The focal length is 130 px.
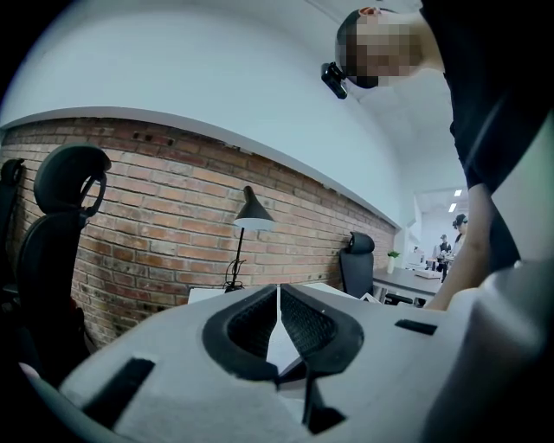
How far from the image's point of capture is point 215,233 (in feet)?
1.843

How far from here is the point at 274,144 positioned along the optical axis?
22.04 inches

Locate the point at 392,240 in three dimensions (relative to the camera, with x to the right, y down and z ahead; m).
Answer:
(2.059, 0.358, 1.846)

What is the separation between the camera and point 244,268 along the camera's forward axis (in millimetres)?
622

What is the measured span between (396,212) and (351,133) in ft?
4.719

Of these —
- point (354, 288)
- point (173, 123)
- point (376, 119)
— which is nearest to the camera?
point (173, 123)

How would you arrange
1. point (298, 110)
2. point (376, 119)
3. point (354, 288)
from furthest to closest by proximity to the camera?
1. point (376, 119)
2. point (354, 288)
3. point (298, 110)

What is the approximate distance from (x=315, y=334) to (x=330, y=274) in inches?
40.54

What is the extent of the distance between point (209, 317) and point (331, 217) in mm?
1001

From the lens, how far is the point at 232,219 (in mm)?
600

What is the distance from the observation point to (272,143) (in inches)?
21.79

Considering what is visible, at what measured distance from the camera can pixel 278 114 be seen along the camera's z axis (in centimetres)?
57.2

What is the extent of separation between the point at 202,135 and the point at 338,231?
1.112 m

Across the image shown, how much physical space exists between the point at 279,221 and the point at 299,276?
0.379m

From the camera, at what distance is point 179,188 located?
487 millimetres

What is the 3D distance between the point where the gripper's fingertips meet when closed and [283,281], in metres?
0.695

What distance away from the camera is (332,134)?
785mm

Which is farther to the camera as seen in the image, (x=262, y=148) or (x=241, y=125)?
(x=262, y=148)

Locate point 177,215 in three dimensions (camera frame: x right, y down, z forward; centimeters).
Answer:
(-42.1, -1.7, 48.2)

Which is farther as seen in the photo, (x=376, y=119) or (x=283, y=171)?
(x=376, y=119)

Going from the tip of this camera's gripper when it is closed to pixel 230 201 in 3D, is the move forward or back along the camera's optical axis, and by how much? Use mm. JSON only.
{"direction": "forward", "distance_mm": 488}

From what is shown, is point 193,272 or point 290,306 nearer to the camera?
point 290,306

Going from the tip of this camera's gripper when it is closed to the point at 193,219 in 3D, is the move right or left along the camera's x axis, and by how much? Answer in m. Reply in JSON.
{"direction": "left", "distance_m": 0.370}

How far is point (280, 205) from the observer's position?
733 millimetres

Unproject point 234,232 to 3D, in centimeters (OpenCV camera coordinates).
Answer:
(-20.0, 5.9, 60.2)

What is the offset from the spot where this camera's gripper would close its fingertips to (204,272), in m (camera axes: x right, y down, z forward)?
(-0.334, 0.190, 0.419)

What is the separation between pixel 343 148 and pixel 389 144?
180.8 centimetres
